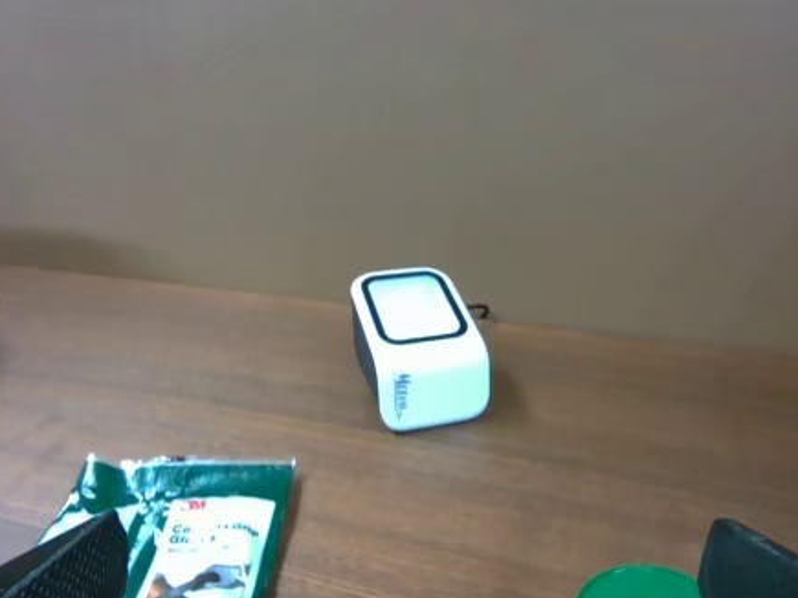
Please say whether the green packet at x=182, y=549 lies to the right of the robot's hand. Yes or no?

No

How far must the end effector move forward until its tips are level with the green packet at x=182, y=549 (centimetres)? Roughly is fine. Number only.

17

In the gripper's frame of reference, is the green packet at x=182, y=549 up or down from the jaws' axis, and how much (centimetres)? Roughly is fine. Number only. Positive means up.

-17

